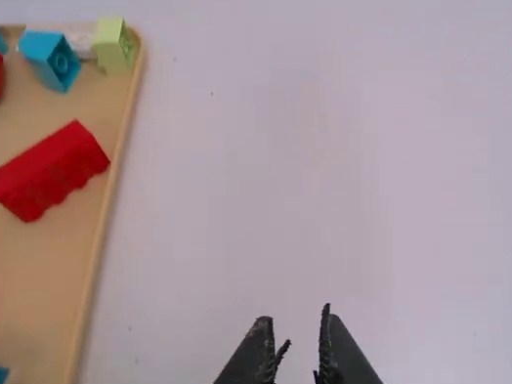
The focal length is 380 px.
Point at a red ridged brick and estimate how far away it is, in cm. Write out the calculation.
Location: (45, 171)
Edges: (29, 147), (64, 199)
Apparent size = sqrt((64 - 29)**2 + (199 - 147)**2) = 63 px
Actual size ~ 3.7 cm
Depth = focal length * actual size / apparent size = 380 * 3.7 / 63 = 22.3 cm
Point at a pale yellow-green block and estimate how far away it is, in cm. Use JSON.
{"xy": [115, 44], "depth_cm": 28.9}
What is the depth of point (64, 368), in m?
0.20
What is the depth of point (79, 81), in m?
0.30
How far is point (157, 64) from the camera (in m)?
0.32
